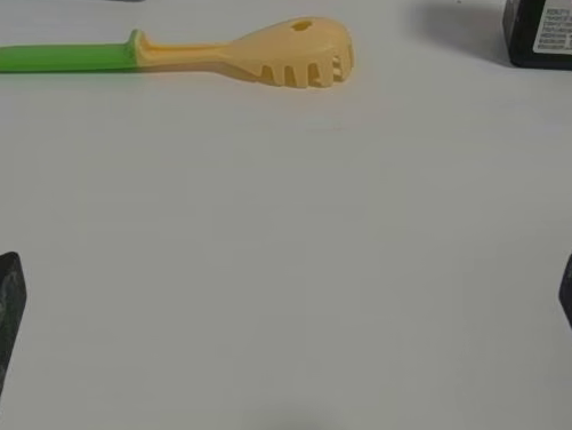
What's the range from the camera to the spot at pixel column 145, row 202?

27.1 centimetres

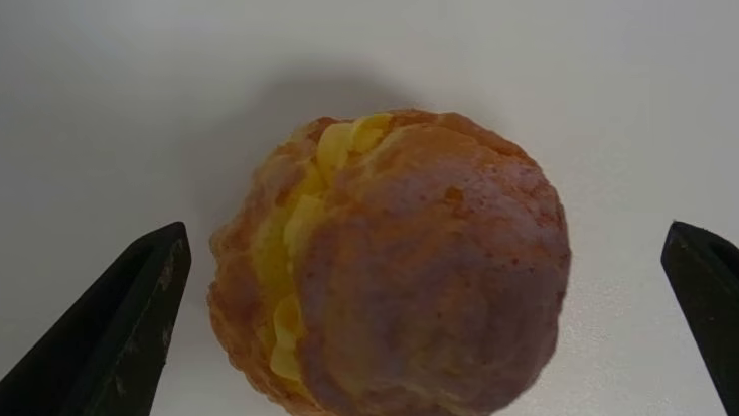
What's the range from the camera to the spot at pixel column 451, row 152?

12.3 centimetres

